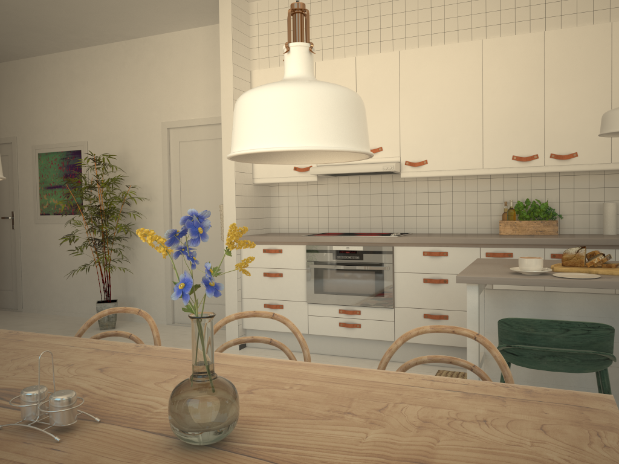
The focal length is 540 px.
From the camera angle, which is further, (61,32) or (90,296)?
(90,296)

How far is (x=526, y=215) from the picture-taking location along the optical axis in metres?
3.89

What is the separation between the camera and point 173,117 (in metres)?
5.29

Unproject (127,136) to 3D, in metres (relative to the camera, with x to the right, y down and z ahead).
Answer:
(-1.88, -0.95, 5.52)

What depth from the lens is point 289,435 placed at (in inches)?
35.9

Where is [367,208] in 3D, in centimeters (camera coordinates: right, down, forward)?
(49, -16, 453)

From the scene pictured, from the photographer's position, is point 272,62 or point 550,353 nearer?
point 550,353

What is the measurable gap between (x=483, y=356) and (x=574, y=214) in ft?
6.48

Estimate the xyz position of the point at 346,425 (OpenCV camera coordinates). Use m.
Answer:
(0.07, 0.35, 0.95)

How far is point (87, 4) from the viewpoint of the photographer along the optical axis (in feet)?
14.8

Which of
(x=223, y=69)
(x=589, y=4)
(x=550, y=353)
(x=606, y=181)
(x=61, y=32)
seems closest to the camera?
(x=550, y=353)

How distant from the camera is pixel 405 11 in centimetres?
402

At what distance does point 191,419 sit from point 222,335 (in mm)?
4183

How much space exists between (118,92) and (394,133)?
3.08m

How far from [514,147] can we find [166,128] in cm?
328

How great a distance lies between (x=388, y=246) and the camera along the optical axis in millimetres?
3906

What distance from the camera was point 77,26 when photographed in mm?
5059

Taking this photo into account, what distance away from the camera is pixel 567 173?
3.91 metres

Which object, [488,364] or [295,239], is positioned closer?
[488,364]

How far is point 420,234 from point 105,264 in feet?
10.2

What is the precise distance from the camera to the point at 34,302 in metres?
6.15

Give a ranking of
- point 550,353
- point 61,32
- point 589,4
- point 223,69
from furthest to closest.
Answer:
1. point 61,32
2. point 223,69
3. point 589,4
4. point 550,353

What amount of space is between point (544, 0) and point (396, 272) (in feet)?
6.93
